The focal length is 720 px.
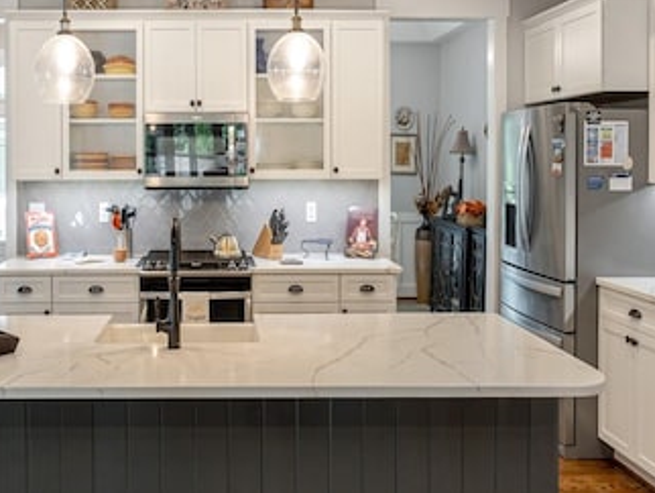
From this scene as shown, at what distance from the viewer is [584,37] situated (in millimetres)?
3892

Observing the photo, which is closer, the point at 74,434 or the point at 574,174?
the point at 74,434

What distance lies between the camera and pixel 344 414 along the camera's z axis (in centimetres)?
213

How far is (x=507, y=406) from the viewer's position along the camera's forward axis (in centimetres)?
215

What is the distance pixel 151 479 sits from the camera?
6.94ft

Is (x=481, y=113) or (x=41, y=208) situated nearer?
(x=41, y=208)

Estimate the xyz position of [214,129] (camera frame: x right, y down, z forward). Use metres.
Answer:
(-0.68, -0.71, 4.26)

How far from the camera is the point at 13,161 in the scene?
4.29m

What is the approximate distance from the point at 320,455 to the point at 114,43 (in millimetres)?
3093

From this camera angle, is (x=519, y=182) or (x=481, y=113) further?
(x=481, y=113)

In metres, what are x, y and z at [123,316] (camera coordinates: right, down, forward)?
(-1.18, 0.39, 4.16)

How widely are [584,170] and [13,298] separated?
125 inches

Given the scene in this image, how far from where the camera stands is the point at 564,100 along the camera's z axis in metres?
4.23

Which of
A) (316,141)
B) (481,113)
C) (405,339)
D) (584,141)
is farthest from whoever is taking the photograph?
(481,113)

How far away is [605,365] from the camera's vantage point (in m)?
3.80

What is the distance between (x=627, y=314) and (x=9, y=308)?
328 cm

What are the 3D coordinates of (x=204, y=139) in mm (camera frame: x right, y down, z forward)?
(-743, -646, 4274)

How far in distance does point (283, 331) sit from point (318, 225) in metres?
2.26

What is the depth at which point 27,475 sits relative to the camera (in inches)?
82.3

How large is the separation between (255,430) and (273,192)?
2717 mm

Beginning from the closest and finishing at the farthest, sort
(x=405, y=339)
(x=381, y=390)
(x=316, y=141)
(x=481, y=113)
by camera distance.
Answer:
(x=381, y=390) → (x=405, y=339) → (x=316, y=141) → (x=481, y=113)

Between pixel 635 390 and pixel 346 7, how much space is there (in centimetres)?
272

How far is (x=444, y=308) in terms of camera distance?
639 centimetres
